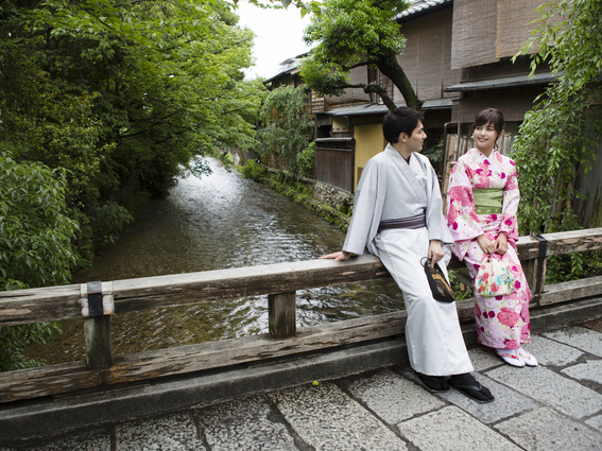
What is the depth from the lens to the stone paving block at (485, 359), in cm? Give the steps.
Edges: (474, 369), (502, 360)
Physical size across the line of sight ≈ 21.7 cm
Size in pixels = sqrt((502 - 474)^2 + (369 - 360)^2) = 29 px
Focal length ≈ 410 px
Depth = focal length * physical size / size in pixels = 410 * 21.7 / 29 = 306.8 cm
